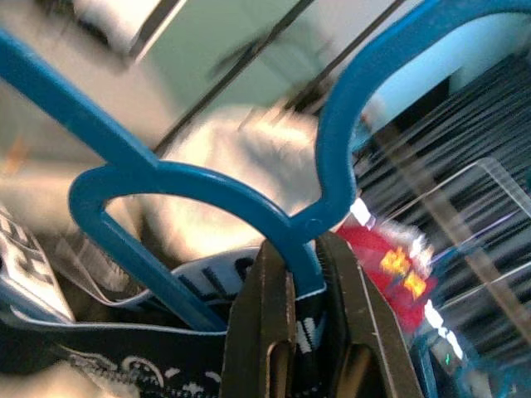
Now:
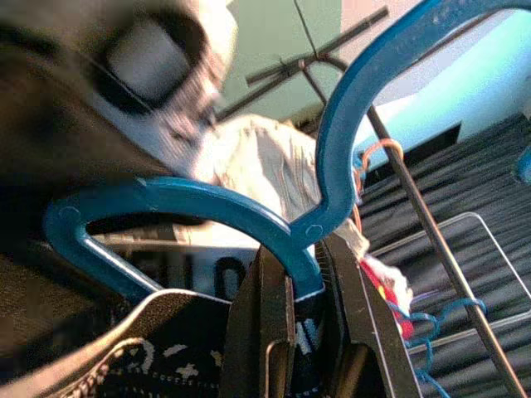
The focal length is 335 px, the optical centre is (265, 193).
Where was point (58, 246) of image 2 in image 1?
on the gripper
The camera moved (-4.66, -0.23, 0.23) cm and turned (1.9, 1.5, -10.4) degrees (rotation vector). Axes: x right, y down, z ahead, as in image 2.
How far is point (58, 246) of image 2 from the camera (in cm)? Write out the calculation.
Same point in image 1: it moves with the camera, so can't triangulate
Estimated depth ≈ 8.9 cm
